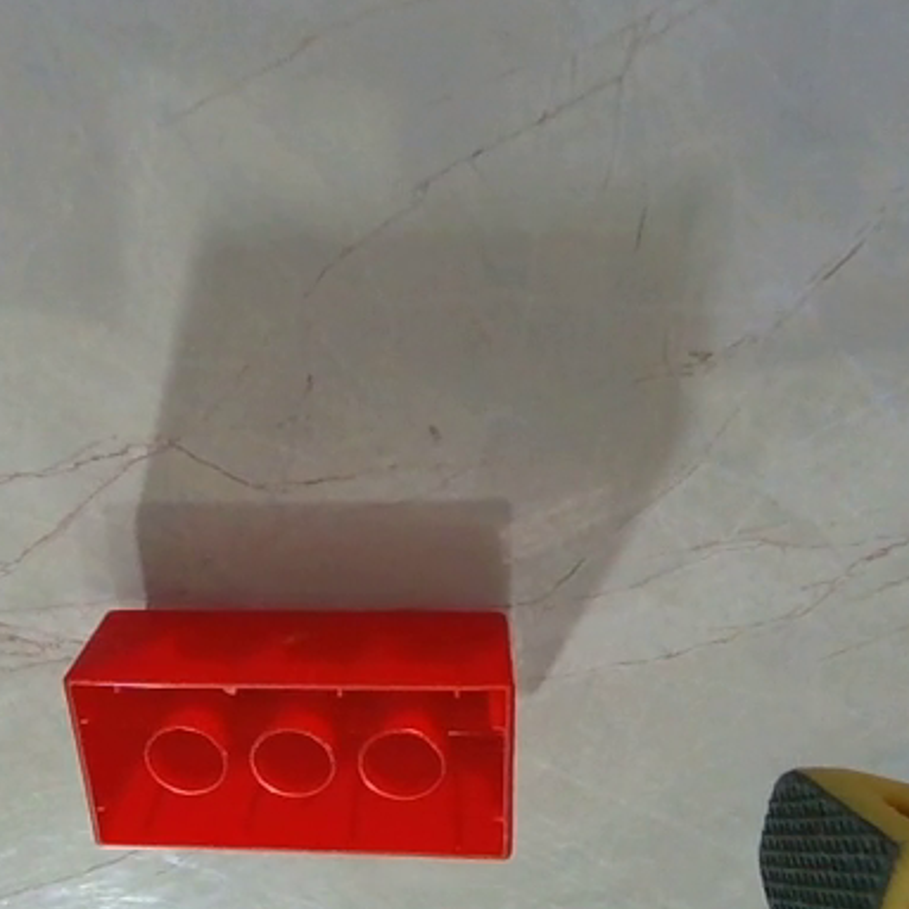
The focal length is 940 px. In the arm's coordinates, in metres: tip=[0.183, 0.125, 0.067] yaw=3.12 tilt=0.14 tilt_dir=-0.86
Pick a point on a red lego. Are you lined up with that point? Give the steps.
Red lego: pixel (352, 732)
Spot straight below the gripper: (397, 607)
Error right in the picture ≈ -0.006 m
Error up in the picture ≈ -0.017 m
Picture right, in the arm's axes = (cos(yaw), sin(yaw)) = (cos(3.12), sin(3.12)) = (-1.000, 0.022)
Picture up, in the arm's axes = (-sin(yaw), cos(yaw)) = (-0.022, -1.000)
Move = error right · picture right + error up · picture up = -0.006 · (-1.000, 0.022) + (-0.017) · (-0.022, -1.000) = (0.006, 0.017) m
Target = tip + move = (0.183, 0.125) + (0.006, 0.017) = (0.189, 0.142) m
Distance to move = √(0.006² + 0.017²) = 0.018 m
Lined up (within 0.02 m)? 0.018 < 0.02, so yes
